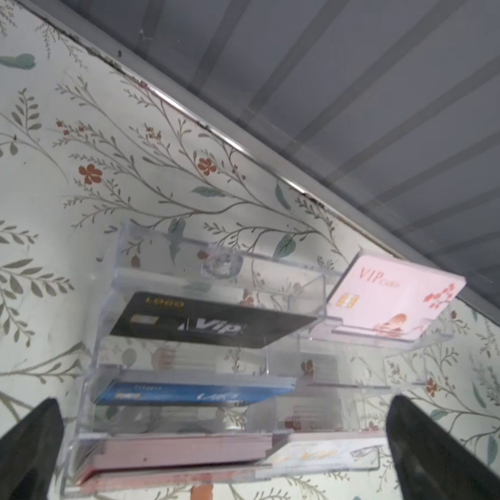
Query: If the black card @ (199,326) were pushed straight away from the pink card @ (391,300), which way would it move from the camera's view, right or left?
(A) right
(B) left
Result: (B)
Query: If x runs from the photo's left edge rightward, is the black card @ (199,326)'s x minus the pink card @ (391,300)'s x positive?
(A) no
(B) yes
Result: (A)
